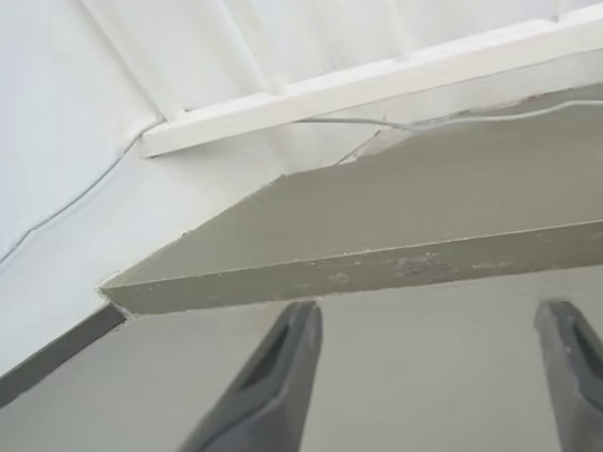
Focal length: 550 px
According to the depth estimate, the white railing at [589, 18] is 57.5cm from the camera.
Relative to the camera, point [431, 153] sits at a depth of 85.3cm.
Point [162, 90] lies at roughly 86.2cm from the camera.
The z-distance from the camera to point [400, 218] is 76.0cm.
